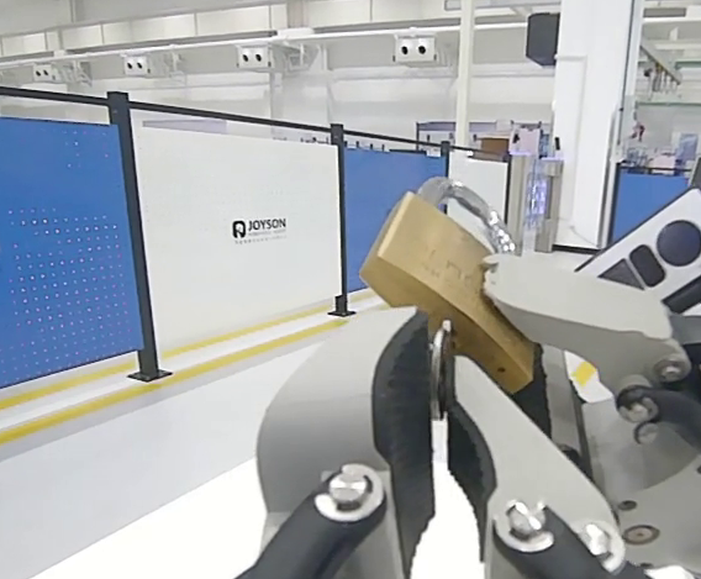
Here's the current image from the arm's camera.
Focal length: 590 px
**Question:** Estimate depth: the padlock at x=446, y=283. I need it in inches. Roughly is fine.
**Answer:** The distance between the lens and the padlock at x=446, y=283 is 5 in.

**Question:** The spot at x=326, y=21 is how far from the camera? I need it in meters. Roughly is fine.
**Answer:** The spot at x=326, y=21 has a depth from the camera of 7.66 m.

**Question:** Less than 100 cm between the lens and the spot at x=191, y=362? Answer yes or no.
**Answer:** No.

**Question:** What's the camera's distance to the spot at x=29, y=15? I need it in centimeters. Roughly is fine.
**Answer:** Measured from the camera, the spot at x=29, y=15 is 899 cm away.

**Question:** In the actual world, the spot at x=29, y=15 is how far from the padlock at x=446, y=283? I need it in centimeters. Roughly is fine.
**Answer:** A straight line from the spot at x=29, y=15 to the padlock at x=446, y=283 would be 1047 cm long.

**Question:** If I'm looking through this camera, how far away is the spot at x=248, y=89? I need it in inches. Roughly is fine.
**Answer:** From the lens, the spot at x=248, y=89 is about 308 in away.

